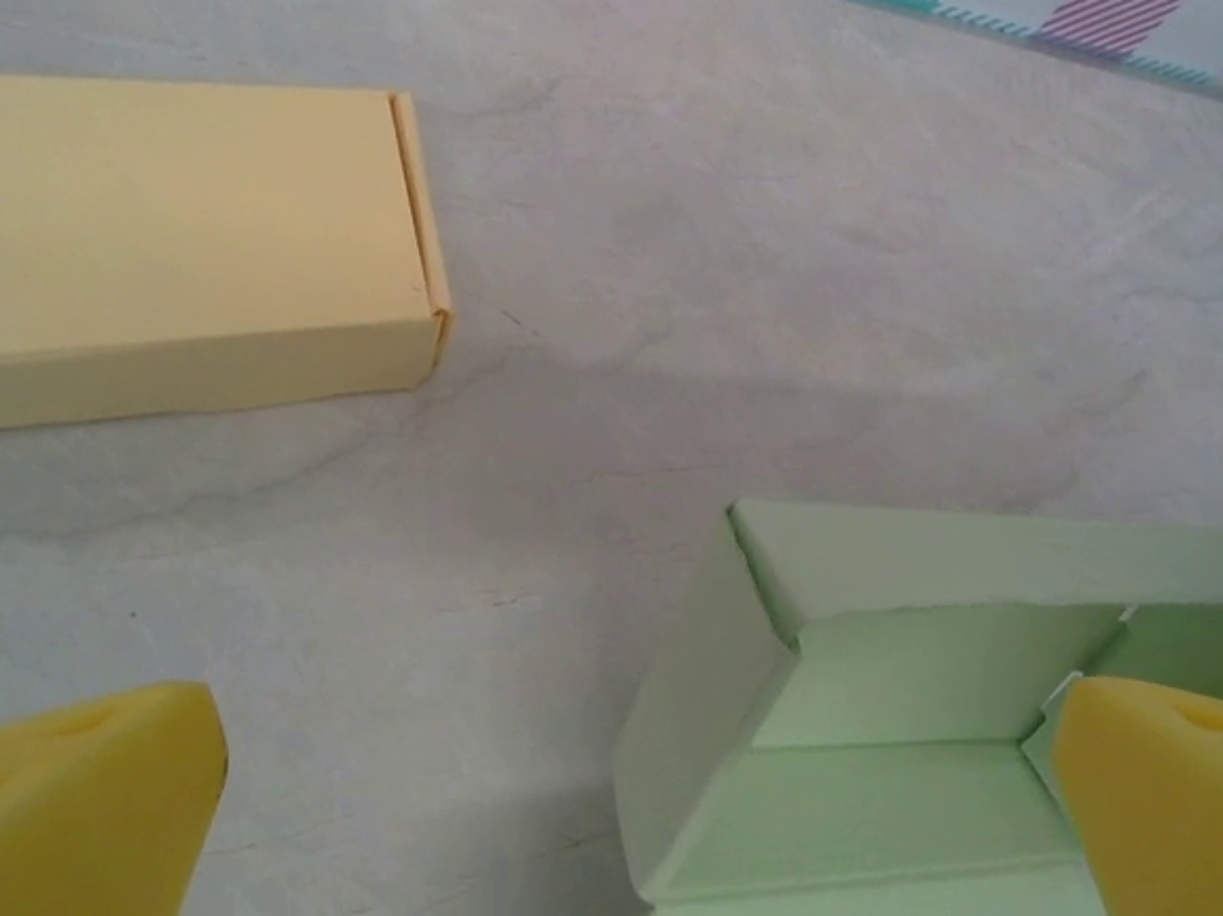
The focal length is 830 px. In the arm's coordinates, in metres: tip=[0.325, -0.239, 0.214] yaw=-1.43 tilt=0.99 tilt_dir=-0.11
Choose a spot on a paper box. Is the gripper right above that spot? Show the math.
Paper box: pixel (961, 726)
Going straight down, the gripper lands at: (413, 808)
Offset right in the picture ~ 0.151 m
Offset up in the picture ~ 0.020 m
Picture right, in the arm's axes = (cos(yaw), sin(yaw)) = (cos(-1.43), sin(-1.43)) = (0.140, -0.990)
Picture up, in the arm's axes = (-sin(yaw), cos(yaw)) = (0.990, 0.140)
Move = offset right * picture right + offset up * picture up = 0.151 * (0.140, -0.990) + 0.020 * (0.990, 0.140) = (0.041, -0.147) m
Target = tip + move = (0.325, -0.239) + (0.041, -0.147) = (0.366, -0.386) m
Distance to move = sqrt(0.041**2 + (-0.147)**2) = 0.153 m
Lined up (within 0.02 m)? 0.153 >= 0.02, so no
